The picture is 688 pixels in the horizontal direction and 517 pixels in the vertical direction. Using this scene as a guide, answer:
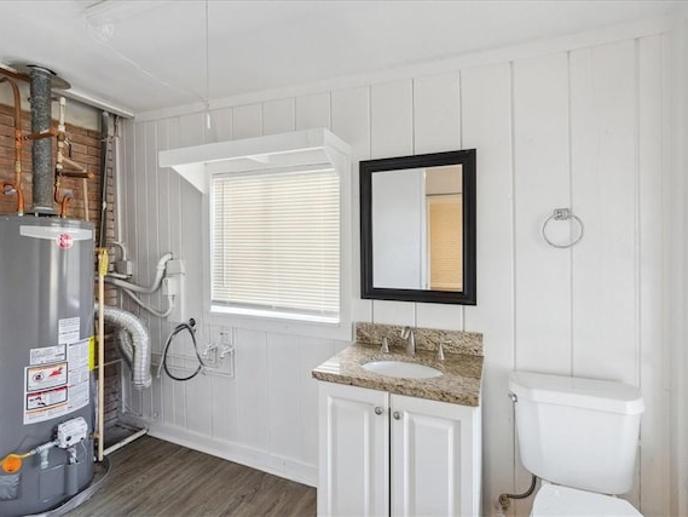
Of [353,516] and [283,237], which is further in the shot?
[283,237]

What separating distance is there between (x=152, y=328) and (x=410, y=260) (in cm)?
201

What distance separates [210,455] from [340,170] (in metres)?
2.10

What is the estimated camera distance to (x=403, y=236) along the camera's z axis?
2.02 m

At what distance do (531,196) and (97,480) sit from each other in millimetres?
2888

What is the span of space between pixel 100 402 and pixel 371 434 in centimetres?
174

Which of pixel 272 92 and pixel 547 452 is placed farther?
pixel 272 92

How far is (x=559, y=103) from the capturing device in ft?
5.78

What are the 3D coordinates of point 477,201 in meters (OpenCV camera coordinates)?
(0.67, -0.29, 1.90)

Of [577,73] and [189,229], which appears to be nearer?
[577,73]

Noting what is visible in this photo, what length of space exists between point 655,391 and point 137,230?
3.24 meters

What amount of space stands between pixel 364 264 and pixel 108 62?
178cm

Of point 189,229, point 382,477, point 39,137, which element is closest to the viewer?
point 382,477

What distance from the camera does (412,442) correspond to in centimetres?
152

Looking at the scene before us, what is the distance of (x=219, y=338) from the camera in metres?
2.53

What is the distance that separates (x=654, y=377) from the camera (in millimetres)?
1660

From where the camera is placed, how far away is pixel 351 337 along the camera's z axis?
7.09 ft

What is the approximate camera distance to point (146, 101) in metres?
2.52

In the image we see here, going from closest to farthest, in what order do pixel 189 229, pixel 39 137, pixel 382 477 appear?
pixel 382 477
pixel 39 137
pixel 189 229

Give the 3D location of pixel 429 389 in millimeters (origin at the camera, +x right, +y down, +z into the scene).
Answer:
(337, 514, 1473)

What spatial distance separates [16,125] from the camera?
6.61ft

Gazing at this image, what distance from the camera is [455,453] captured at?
4.80 ft

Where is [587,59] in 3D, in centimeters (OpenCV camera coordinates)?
(111, -90, 172)
